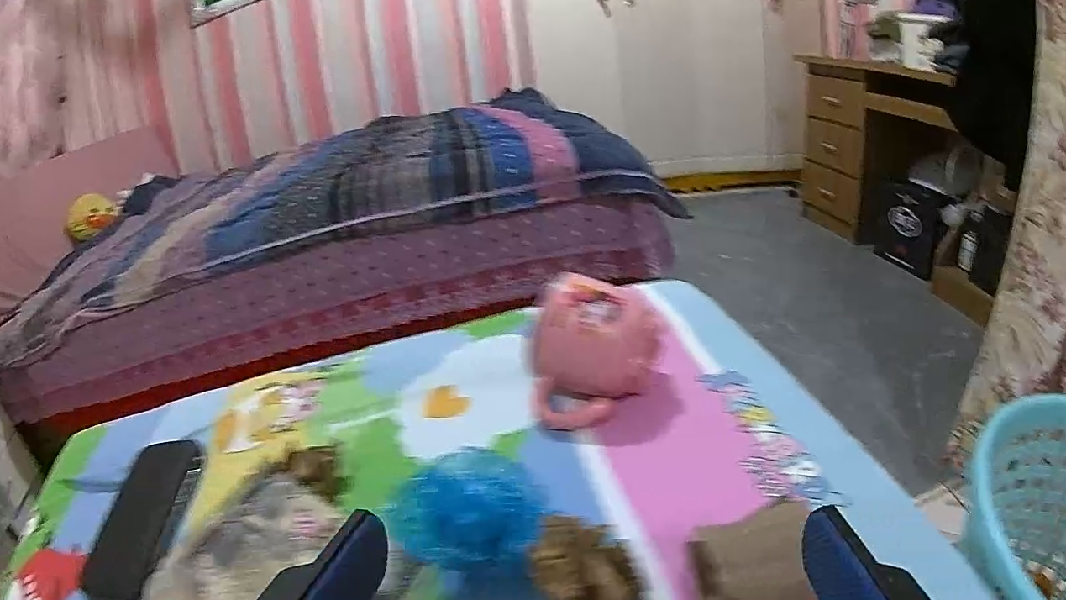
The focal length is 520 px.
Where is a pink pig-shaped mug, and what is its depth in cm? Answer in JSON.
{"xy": [591, 339], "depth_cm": 32.5}
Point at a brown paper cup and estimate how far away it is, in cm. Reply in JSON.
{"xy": [750, 576], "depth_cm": 19.7}
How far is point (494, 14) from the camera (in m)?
2.354
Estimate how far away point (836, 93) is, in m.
1.682
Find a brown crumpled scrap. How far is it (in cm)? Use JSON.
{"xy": [582, 576], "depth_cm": 20.4}
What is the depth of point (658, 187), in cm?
104.1
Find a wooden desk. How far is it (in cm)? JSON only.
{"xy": [859, 130], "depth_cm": 163.1}
